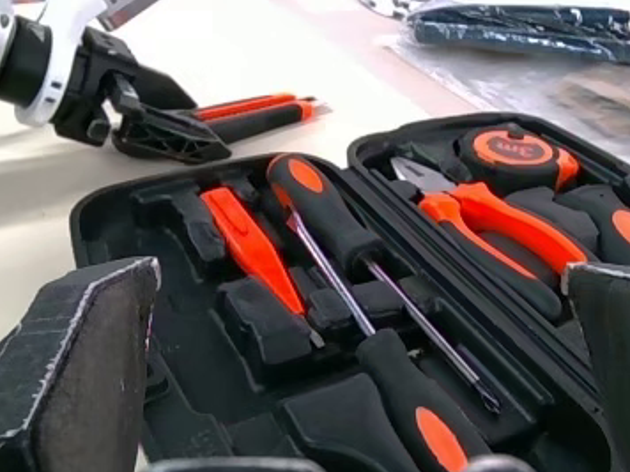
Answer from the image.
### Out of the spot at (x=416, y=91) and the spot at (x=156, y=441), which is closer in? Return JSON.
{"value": "spot at (x=156, y=441)"}

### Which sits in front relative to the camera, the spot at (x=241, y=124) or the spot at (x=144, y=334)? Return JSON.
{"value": "spot at (x=144, y=334)"}

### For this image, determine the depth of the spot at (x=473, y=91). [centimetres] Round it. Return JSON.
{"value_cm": 55}

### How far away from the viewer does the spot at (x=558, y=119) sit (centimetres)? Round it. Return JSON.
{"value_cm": 50}

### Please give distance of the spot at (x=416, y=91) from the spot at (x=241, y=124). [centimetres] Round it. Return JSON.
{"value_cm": 17}

